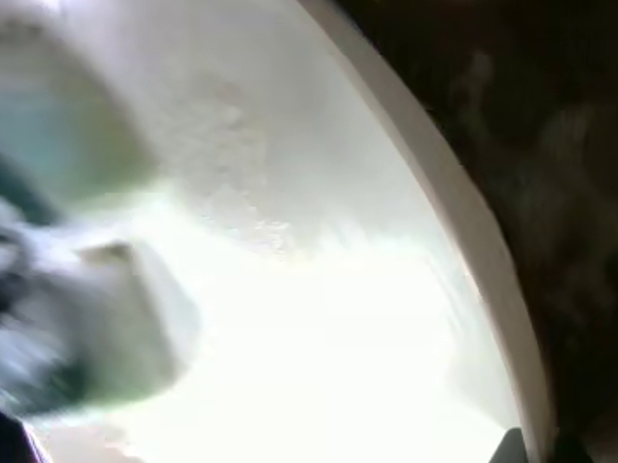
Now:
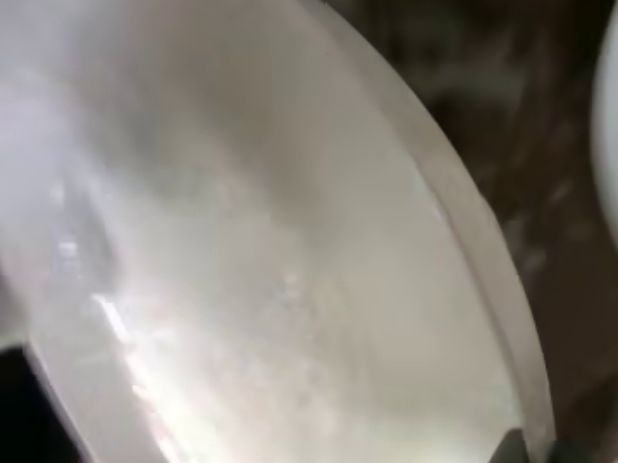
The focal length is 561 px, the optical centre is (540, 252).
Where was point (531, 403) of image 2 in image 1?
moved
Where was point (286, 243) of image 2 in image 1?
out of view
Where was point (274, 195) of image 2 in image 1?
out of view
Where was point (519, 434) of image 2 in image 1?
on the gripper
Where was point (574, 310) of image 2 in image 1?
out of view
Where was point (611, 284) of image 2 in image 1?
out of view
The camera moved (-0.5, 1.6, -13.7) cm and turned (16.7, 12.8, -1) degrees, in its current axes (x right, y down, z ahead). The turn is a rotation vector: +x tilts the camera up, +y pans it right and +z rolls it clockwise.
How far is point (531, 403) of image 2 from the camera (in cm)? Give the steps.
Match in image 1: it moved, so can't triangulate
Estimated depth ~ 9.8 cm
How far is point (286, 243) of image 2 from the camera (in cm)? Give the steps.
Match in image 1: out of view, so can't triangulate
Estimated depth ~ 12.0 cm
